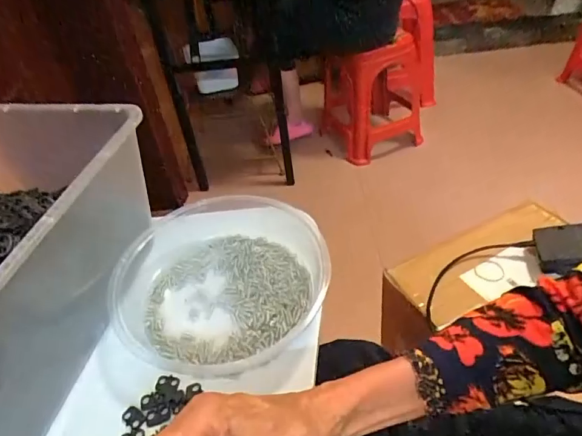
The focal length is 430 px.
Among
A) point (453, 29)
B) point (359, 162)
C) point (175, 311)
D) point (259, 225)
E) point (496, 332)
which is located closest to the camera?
point (496, 332)

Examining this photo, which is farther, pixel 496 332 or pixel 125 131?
pixel 125 131

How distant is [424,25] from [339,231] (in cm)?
103.4

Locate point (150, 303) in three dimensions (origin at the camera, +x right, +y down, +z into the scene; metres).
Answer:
(-0.130, 0.078, 0.399)

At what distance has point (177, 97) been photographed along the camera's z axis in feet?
5.315

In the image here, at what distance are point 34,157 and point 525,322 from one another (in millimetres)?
480

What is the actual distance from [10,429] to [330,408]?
0.799 feet

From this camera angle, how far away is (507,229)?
782 mm

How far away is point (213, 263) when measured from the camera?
16.97 inches

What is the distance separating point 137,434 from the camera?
31.9 cm

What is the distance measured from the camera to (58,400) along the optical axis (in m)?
0.350

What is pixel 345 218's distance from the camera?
2.155 m

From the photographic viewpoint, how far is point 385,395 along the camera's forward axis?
28.6cm

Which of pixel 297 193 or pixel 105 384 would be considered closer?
pixel 105 384

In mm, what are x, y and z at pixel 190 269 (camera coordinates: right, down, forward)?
(-99, 51, 429)

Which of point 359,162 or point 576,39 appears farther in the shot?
point 576,39

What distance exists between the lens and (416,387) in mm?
293

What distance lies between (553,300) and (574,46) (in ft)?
8.190

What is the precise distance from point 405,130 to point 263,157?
636mm

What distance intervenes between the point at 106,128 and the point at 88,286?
0.489 ft

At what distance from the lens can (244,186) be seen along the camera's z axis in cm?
177.2

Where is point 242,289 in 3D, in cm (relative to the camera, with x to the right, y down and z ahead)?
(-4.5, 6.6, 40.1)

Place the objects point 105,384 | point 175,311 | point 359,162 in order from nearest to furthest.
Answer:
point 105,384 < point 175,311 < point 359,162
